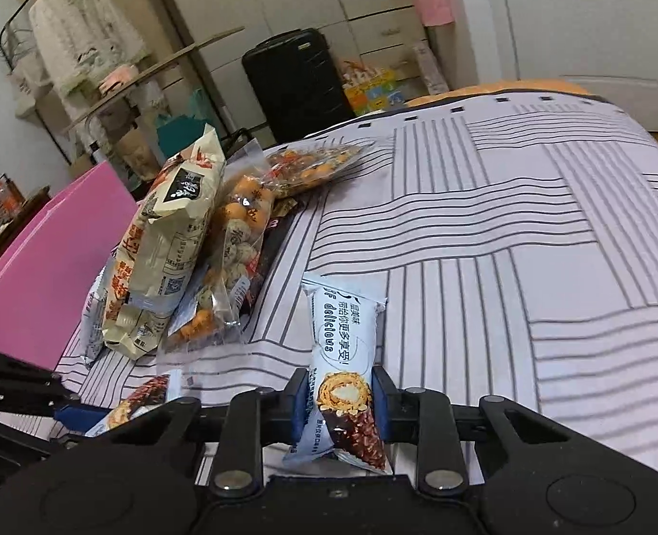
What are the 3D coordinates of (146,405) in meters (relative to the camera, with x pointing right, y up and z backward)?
(-0.094, -0.068, -0.155)

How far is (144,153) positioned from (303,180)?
58.75 inches

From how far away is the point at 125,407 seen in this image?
15.1 cm

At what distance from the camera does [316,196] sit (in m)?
0.301

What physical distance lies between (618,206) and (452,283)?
133mm

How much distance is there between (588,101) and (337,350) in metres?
0.405

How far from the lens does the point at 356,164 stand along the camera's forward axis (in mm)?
320

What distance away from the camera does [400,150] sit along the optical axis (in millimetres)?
313

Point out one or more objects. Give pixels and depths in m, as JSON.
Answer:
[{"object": "pink box", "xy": [50, 270], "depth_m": 0.294}]

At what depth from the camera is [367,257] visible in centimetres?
21.9

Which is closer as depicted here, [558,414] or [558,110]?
[558,414]

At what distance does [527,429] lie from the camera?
0.071 meters

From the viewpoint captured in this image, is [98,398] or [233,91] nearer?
[98,398]

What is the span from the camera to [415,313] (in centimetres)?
17.5

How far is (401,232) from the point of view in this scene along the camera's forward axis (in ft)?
0.740

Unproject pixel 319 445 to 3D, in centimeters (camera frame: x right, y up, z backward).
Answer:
(-0.4, -5.8, -10.7)

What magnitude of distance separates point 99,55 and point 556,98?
5.484 ft

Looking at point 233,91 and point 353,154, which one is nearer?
point 353,154
